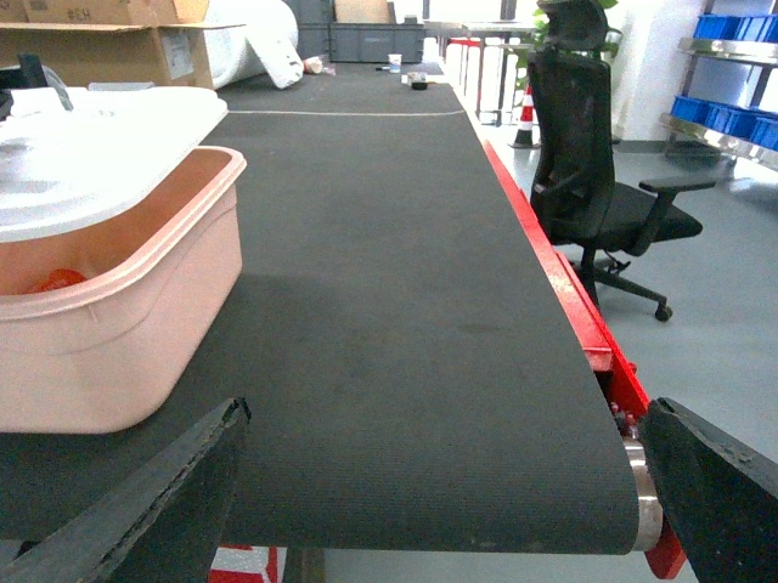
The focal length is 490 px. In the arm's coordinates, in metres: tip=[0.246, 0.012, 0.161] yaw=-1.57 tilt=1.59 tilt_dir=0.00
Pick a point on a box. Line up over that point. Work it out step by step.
Box: pixel (95, 351)
Spot straight below the gripper: below the image
Gap right in the image ≈ -0.209 m
Gap up in the image ≈ 0.183 m
Image right, in the arm's axes = (cos(yaw), sin(yaw)) = (cos(-1.57), sin(-1.57)) = (0.001, -1.000)
Image up, in the arm's axes = (-sin(yaw), cos(yaw)) = (1.000, 0.001)
Move = gap right · image right + gap up · image up = -0.209 · (0.001, -1.000) + 0.183 · (1.000, 0.001) = (0.183, 0.209) m
New position = tip + move = (0.246, 0.012) + (0.183, 0.209) = (0.429, 0.221) m
Distance to move = √(0.183² + 0.209²) = 0.278 m
Lined up before moving (within 0.02 m)? 0.278 ≥ 0.02, so no
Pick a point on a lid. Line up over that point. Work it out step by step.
Lid: pixel (61, 188)
Spot straight below the gripper: below the image
Gap right in the image ≈ -0.210 m
Gap up in the image ≈ 0.203 m
Image right, in the arm's axes = (cos(yaw), sin(yaw)) = (cos(-1.57), sin(-1.57)) = (0.001, -1.000)
Image up, in the arm's axes = (-sin(yaw), cos(yaw)) = (1.000, 0.001)
Move = gap right · image right + gap up · image up = -0.210 · (0.001, -1.000) + 0.203 · (1.000, 0.001) = (0.203, 0.210) m
New position = tip + move = (0.246, 0.012) + (0.203, 0.210) = (0.449, 0.222) m
Distance to move = √(0.203² + 0.210²) = 0.292 m
Lined up before moving (within 0.02 m)? 0.292 ≥ 0.02, so no
